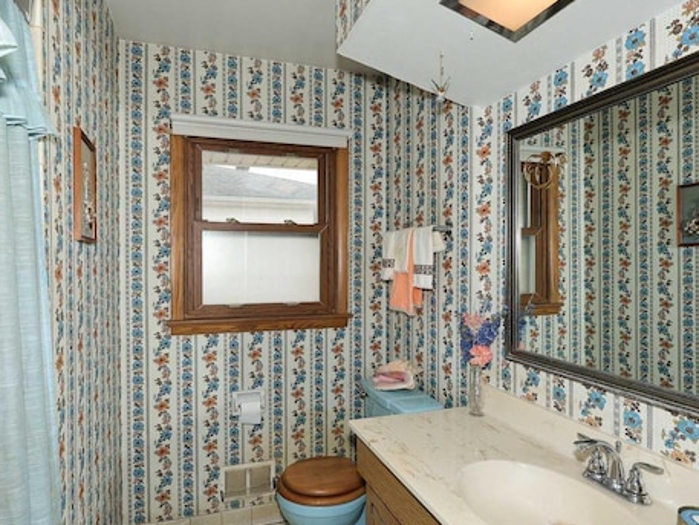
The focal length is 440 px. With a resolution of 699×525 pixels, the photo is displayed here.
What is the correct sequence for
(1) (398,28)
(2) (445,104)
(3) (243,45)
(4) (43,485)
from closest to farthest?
1. (4) (43,485)
2. (1) (398,28)
3. (2) (445,104)
4. (3) (243,45)

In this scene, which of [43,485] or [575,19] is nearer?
[43,485]

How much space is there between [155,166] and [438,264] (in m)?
1.59

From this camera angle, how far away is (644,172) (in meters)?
1.14

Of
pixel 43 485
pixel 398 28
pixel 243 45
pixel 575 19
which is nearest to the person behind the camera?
pixel 43 485

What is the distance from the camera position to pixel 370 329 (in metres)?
2.72

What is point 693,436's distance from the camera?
3.19 feet

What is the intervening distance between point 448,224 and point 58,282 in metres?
1.49

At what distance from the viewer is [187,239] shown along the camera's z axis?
246cm

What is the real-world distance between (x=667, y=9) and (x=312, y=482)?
2.07 metres

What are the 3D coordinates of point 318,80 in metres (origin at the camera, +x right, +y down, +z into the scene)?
(-0.18, -1.08, 2.69)

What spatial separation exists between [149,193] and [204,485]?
1632 mm

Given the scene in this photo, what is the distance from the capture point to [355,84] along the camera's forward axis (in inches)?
108

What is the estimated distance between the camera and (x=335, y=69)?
2.71 metres

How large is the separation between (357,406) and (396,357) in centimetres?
41

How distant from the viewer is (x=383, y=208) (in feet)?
9.08

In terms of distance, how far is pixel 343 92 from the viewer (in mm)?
2733

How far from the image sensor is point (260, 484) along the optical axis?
2.51m

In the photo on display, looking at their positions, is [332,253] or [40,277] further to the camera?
[332,253]

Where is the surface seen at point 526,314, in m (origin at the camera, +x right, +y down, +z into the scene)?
(0.64, 0.19, 1.54)

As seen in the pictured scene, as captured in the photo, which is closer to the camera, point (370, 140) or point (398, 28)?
point (398, 28)

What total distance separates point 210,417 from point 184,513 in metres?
0.54

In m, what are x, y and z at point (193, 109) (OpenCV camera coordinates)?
(-0.85, -0.83, 2.49)
